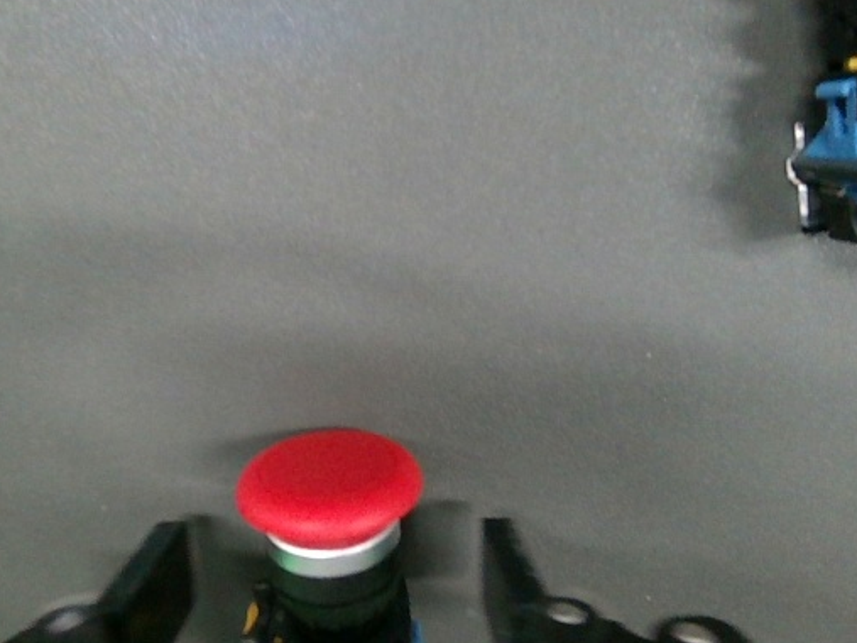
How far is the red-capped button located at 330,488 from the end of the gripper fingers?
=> ~4.4 centimetres.
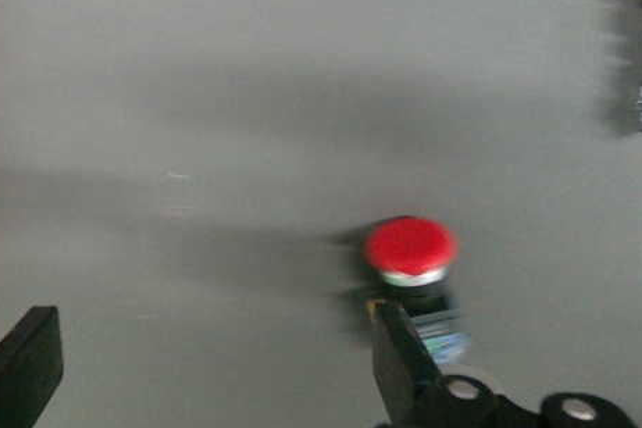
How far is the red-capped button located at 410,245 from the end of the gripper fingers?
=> ~13.3 centimetres.
